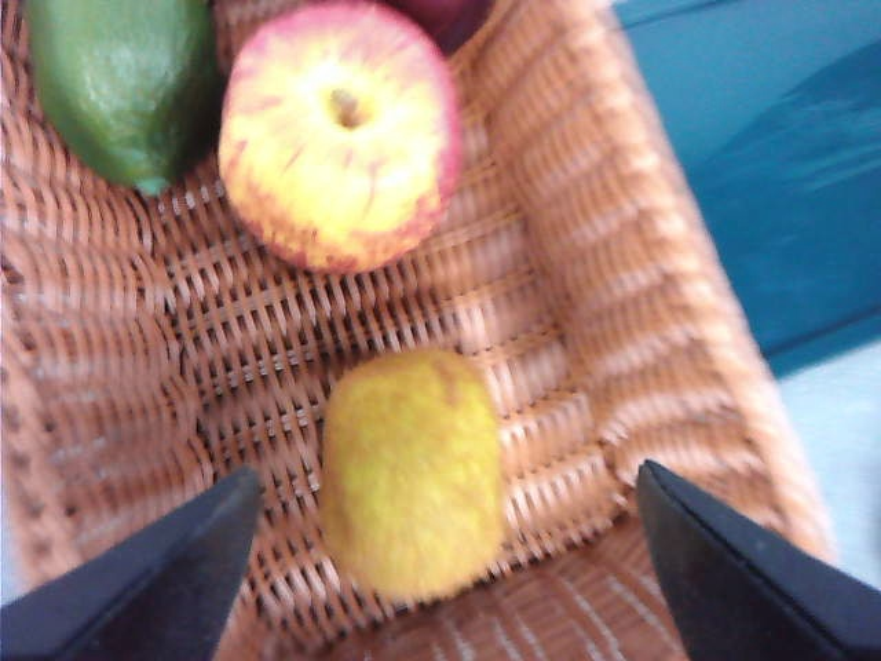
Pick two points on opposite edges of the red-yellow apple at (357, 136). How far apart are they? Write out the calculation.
Physical span ≈ 6.4 cm
Edge pixels: (220, 136), (459, 136)
Span in pixels = 459 − 220 = 239 px
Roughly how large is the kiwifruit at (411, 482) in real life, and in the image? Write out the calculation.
Physical span ≈ 6.8 cm
Edge pixels: (400, 352), (421, 601)
Span in pixels = √((421 − 400)² + (601 − 352)²) = 250 px
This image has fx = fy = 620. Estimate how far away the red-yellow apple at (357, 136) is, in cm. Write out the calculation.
Distance = focal length × physical span / span in pixels = 620 × 6.4 / 239 = 16.6 cm
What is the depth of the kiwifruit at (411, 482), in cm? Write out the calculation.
Distance = focal length × physical span / span in pixels = 620 × 6.8 / 250 = 16.9 cm
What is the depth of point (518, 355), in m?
0.226
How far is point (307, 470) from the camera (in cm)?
21.3
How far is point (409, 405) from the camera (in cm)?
16.5
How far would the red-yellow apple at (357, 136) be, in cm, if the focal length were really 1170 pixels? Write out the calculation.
Distance = focal length × physical span / span in pixels = 1170 × 6.4 / 239 = 31.3 cm
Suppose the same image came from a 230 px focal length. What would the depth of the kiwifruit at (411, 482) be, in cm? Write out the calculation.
Distance = focal length × physical span / span in pixels = 230 × 6.8 / 250 = 6.3 cm
